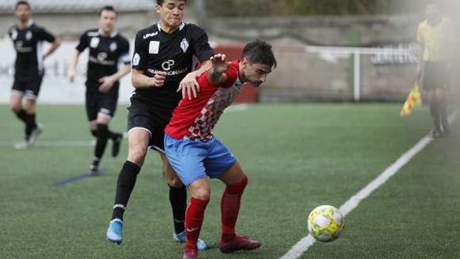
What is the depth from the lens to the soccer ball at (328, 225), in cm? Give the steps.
Edges: (325, 204), (325, 242)
Real size parallel to the image plane ≈ 27.3 cm
Size in the image = 242 - 204 = 38 px
Focal length ≈ 1880 px
Distance = focal length × real size / size in the image = 1880 × 27.3 / 38 = 1350.6 cm
